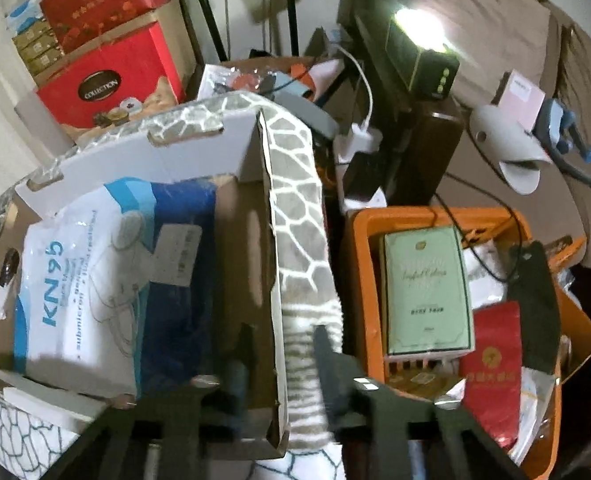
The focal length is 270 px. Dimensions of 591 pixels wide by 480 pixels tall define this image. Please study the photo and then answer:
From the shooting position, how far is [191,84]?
62.7 centimetres

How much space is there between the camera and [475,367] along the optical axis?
20.7cm

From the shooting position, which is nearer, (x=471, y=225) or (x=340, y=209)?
(x=471, y=225)

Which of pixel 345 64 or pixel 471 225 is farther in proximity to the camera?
pixel 345 64

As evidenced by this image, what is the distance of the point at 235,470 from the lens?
0.109 meters

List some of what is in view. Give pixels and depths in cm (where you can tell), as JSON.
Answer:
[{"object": "red packet", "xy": [492, 365], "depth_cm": 19.9}, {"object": "cardboard box", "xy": [275, 303], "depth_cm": 9.9}, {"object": "pale green box", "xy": [425, 290], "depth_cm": 22.2}, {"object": "orange basket", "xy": [357, 276], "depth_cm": 24.3}, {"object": "lamp", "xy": [419, 24]}]

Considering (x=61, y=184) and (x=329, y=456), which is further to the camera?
(x=61, y=184)

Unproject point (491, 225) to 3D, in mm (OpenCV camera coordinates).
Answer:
(241, -23, 271)

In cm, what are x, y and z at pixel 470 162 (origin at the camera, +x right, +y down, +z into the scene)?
(35.8, -16.4, 45.9)

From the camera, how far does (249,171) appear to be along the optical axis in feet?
0.628

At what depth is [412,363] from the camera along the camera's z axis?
0.859ft

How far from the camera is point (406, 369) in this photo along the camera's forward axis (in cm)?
25.7

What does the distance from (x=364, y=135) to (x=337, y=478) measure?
1.367 ft

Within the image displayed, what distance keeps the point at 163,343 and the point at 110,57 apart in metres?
0.584

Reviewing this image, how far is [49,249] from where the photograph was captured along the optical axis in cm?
16.2

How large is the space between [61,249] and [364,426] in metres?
0.240

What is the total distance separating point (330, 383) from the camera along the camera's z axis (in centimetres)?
8.1

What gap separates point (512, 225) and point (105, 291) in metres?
0.419
